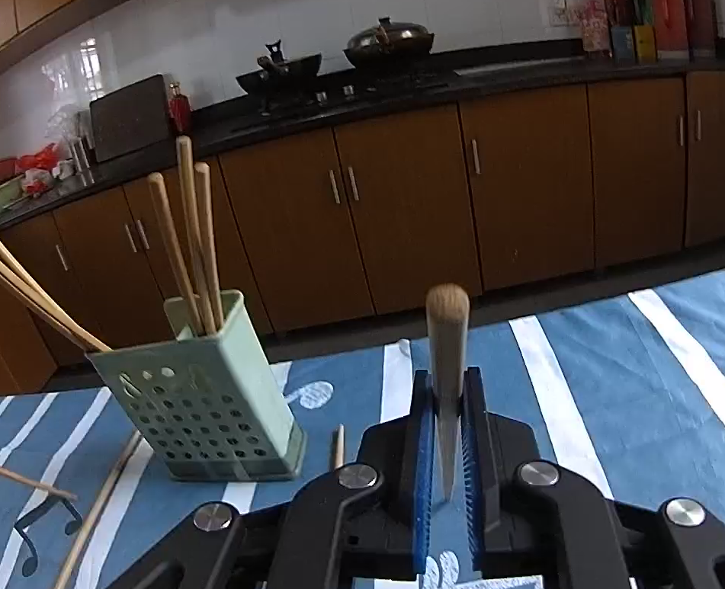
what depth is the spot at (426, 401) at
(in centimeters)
roughly 10.9 centimeters
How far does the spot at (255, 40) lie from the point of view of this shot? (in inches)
roughly 67.2 inches
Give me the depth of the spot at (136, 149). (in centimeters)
roughly 185.2 centimeters
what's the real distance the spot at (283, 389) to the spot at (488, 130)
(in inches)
roughly 44.2 inches
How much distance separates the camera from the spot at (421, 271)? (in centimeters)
roughly 155.8 centimeters
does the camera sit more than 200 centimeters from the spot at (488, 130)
no
